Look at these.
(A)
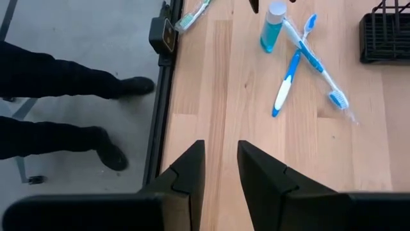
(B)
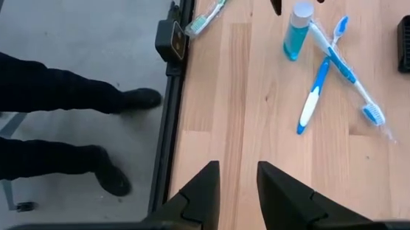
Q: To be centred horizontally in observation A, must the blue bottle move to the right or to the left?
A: Left.
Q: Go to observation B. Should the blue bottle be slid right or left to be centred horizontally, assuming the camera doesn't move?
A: Left.
